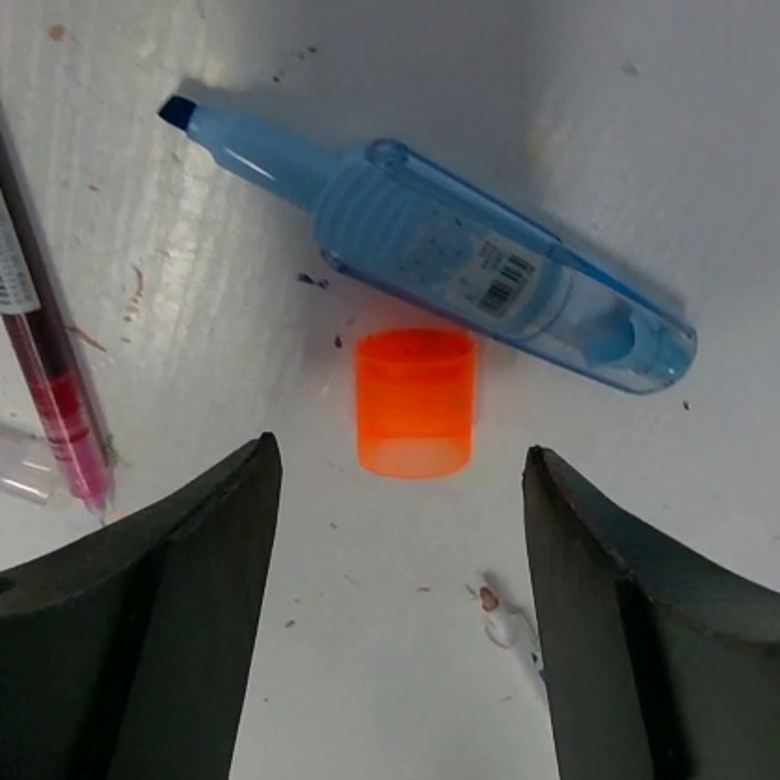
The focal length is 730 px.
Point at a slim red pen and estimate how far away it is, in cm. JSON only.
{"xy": [2, 239], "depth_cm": 13.7}
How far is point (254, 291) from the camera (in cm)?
15.5
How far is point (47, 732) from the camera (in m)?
0.062
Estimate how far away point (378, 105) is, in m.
0.135
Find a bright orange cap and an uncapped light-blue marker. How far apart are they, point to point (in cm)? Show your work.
Bright orange cap: pixel (417, 403), depth ≈ 15.7 cm
Uncapped light-blue marker: pixel (471, 267), depth ≈ 14.0 cm
Difference in the image plane ≈ 2.9 cm
Depth difference = 15.7 - 14.0 = 1.7 cm
Distance = √(difference in the image plane² + depth difference²) = √(2.9² + 1.7²) = 3.4 cm
